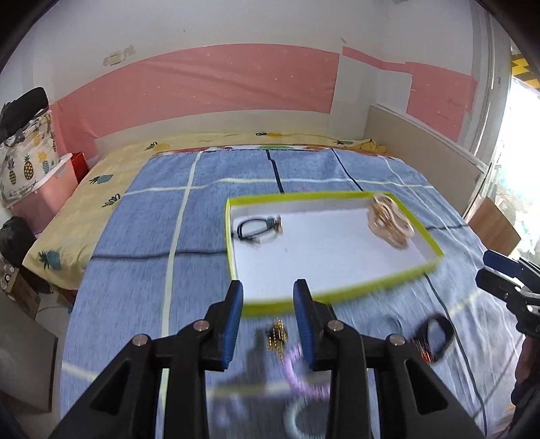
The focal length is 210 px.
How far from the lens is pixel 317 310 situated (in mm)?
89

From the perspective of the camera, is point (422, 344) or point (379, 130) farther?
point (379, 130)

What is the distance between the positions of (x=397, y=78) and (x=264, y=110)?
0.936 meters

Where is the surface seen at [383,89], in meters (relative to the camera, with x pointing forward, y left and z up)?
(1.012, -0.807, 0.985)

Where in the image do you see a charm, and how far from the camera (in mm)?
[257,230], 268 mm

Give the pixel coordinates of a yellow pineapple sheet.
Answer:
(84, 202)

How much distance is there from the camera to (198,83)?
0.984 m

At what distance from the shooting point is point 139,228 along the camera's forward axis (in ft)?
0.845

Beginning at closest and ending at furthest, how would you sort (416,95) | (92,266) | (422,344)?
(422,344) → (92,266) → (416,95)

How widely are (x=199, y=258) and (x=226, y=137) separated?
3.945ft

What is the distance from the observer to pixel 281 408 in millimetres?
121

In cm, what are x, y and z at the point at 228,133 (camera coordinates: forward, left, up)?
(125.4, 25.9, 65.5)

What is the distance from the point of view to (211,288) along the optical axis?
0.663ft

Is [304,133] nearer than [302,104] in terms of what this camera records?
No

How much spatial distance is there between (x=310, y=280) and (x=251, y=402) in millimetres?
137

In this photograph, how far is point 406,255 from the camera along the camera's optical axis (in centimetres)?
24.8

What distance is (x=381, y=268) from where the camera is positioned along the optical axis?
230 millimetres

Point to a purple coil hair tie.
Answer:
[297, 371]

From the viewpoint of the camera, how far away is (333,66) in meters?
0.976

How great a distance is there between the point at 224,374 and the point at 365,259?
8.15 inches

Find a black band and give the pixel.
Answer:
[435,337]
